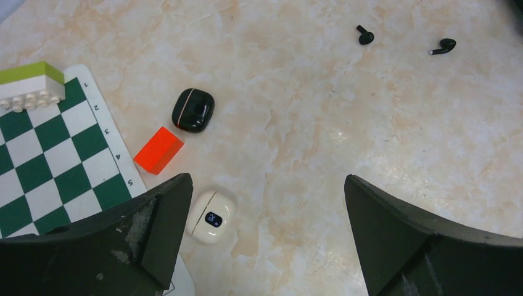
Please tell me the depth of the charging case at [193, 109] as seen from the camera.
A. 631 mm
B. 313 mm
B

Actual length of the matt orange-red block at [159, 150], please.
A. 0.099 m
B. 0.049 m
B

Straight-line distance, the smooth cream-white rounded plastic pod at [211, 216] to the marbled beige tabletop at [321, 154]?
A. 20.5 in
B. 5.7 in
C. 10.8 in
B

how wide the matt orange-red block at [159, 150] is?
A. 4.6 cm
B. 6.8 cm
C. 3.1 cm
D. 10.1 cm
C

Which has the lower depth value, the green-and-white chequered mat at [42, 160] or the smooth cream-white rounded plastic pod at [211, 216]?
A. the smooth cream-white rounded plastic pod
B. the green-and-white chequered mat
A

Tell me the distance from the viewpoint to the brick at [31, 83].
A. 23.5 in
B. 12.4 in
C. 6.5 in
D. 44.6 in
B

